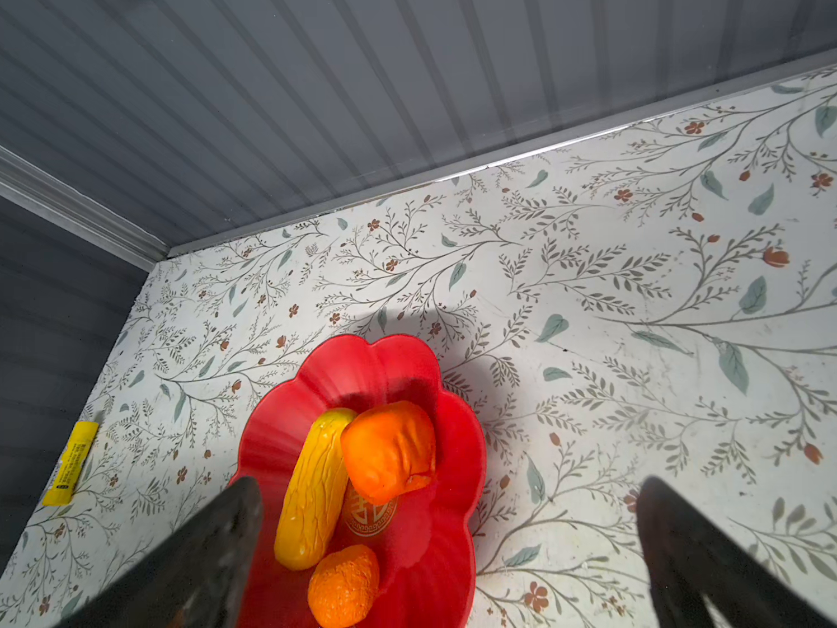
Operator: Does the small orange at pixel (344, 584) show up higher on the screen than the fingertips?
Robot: No.
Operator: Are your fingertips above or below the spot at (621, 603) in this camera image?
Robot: Above.
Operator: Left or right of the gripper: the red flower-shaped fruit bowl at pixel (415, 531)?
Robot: Left.
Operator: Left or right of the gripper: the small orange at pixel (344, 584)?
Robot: Left.
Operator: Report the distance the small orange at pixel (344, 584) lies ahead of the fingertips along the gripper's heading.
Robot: About 8.8 cm.
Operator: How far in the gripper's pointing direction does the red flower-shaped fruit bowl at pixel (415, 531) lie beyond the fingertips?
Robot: About 12.5 cm.
